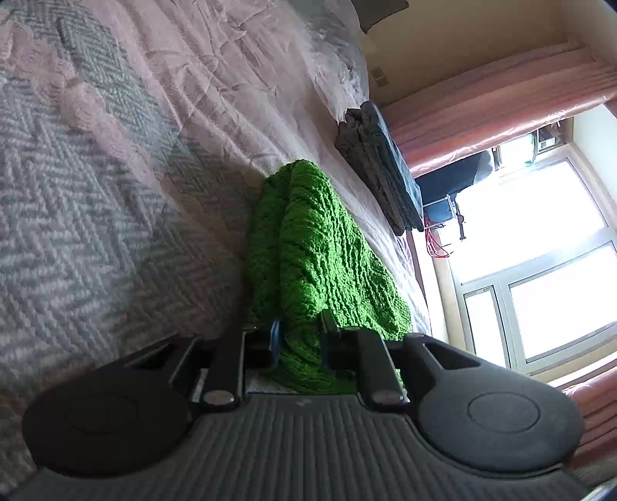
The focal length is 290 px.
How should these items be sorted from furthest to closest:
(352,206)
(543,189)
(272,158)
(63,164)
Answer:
(543,189) → (352,206) → (272,158) → (63,164)

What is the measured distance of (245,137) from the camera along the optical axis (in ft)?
0.943

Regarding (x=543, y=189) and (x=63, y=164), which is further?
(x=543, y=189)

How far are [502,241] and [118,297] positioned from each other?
7.836ft

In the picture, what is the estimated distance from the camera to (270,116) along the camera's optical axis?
14.44 inches

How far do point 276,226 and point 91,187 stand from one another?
139mm

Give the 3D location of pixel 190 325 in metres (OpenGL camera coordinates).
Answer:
(-0.061, -0.042, -0.144)

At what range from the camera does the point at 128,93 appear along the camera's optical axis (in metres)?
0.152

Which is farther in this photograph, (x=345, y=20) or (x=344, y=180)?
(x=345, y=20)

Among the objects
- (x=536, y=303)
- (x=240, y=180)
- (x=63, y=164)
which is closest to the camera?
(x=63, y=164)

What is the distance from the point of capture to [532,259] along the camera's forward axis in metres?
1.654

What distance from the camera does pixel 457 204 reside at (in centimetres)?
182.8

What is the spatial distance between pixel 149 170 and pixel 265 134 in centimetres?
20.3

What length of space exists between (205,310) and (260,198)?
0.443 feet

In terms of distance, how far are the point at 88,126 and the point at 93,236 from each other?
6.3cm

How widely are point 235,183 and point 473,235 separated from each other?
2.249 meters

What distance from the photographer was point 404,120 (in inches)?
68.41

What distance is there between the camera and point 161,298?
13.4 cm

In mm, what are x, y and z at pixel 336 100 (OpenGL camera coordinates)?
(95, 424, -760)

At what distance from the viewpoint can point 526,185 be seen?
6.180 feet

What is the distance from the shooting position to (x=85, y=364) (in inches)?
3.09

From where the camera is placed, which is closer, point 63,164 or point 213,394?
point 213,394

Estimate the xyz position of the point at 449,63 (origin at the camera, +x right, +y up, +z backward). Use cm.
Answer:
(106.3, 134.2, -160.6)
